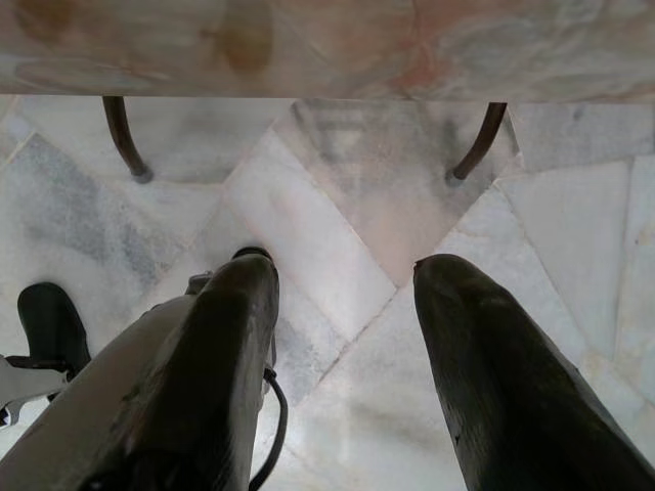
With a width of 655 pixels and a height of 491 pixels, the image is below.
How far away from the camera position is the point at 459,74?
0.318 metres

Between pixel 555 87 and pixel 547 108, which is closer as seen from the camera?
pixel 555 87

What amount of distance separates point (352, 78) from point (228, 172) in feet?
1.131

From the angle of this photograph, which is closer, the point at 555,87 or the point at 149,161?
the point at 555,87

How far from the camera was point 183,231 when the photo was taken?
24.49 inches

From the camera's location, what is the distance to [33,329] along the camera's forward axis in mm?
596

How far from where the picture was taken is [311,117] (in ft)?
2.054

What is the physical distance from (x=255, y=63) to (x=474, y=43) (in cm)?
14.9

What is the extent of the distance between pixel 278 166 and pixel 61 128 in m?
0.320

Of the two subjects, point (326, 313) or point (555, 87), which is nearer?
point (555, 87)

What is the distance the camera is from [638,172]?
2.256 ft

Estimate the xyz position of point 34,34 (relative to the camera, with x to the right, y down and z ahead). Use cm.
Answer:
(-16.9, -12.0, 23.9)

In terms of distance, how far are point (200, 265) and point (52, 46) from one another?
1.332 feet

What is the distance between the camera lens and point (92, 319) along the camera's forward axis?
0.620 m

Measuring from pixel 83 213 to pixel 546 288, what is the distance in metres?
0.748

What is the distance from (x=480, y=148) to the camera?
0.559 metres

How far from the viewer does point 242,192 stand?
2.051 ft

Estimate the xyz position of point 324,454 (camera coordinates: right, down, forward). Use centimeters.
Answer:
(0.1, 34.8, 66.4)

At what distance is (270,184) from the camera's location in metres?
0.628

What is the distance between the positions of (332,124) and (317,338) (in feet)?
1.095

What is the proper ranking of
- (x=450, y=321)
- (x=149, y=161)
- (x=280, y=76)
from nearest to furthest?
(x=450, y=321)
(x=280, y=76)
(x=149, y=161)

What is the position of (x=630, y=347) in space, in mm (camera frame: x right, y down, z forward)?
(544, 189, 718)

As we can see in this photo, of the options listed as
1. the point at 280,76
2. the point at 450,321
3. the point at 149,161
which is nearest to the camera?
the point at 450,321
